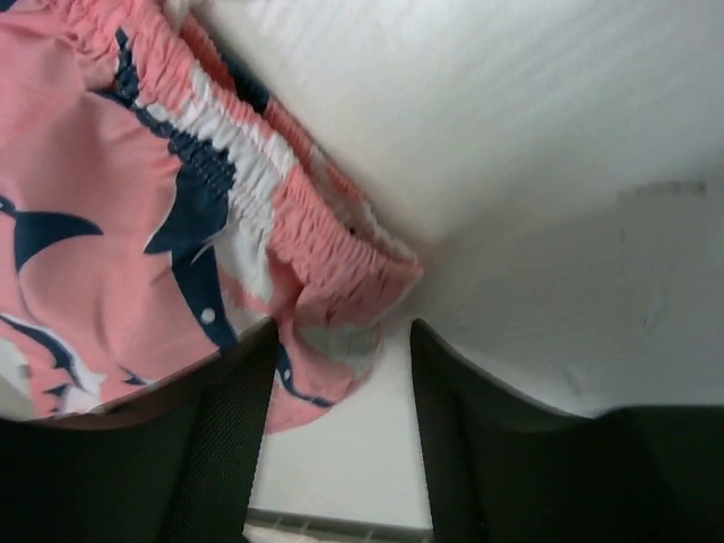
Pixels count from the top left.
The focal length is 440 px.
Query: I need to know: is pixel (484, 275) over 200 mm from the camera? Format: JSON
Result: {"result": false}
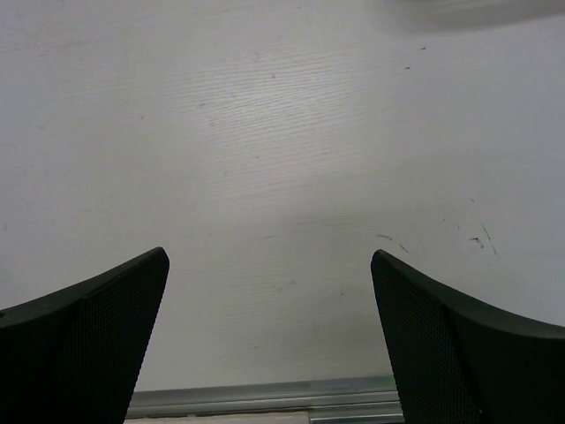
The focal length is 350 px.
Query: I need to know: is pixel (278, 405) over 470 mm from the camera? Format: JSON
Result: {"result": false}
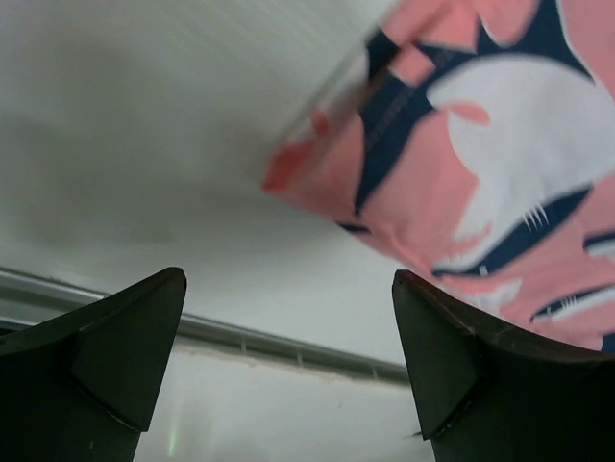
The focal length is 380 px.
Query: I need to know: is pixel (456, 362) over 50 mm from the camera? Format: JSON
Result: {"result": true}
